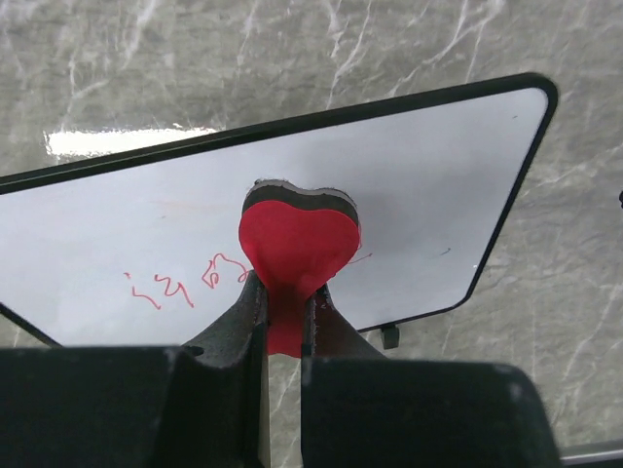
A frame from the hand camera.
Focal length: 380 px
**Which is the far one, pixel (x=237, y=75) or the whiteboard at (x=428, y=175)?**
pixel (x=237, y=75)

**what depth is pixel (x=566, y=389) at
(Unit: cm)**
38.5 centimetres

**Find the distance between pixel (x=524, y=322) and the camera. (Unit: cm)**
36.5 centimetres

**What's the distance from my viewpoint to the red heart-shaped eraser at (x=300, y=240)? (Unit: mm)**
116 millimetres

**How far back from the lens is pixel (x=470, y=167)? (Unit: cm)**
19.6 centimetres

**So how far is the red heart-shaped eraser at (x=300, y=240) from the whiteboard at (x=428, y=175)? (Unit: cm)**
10.7 centimetres

